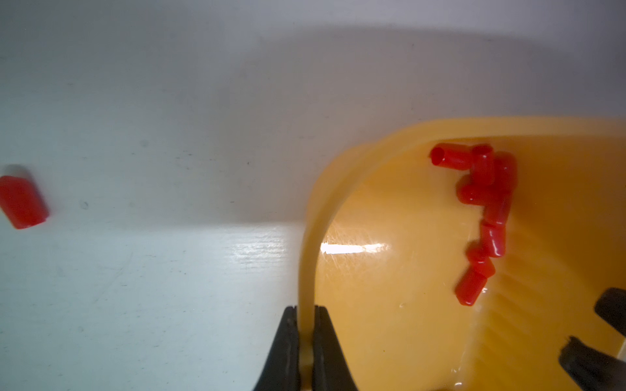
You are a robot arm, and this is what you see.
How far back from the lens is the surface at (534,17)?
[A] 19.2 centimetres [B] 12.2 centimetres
B
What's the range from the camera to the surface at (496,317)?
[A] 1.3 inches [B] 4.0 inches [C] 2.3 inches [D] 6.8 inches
D
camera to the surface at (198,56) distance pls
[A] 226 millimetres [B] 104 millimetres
B
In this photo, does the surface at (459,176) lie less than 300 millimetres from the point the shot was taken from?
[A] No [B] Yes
B
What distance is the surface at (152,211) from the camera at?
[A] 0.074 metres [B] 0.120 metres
B
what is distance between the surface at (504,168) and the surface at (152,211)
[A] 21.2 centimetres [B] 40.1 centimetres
A
